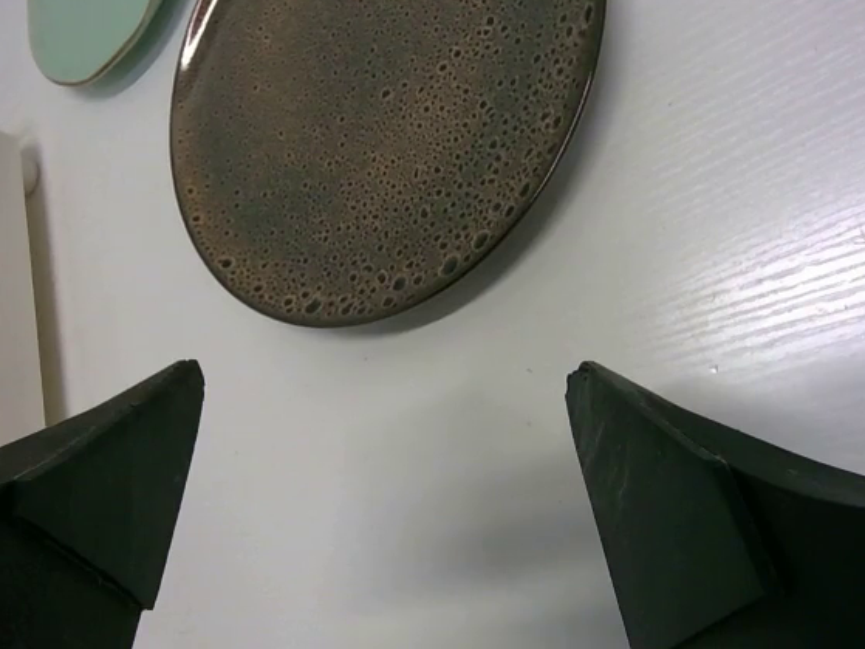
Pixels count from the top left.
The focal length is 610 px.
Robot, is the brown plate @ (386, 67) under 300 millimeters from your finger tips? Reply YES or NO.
YES
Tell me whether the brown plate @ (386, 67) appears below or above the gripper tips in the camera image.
above
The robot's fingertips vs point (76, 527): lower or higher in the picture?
higher
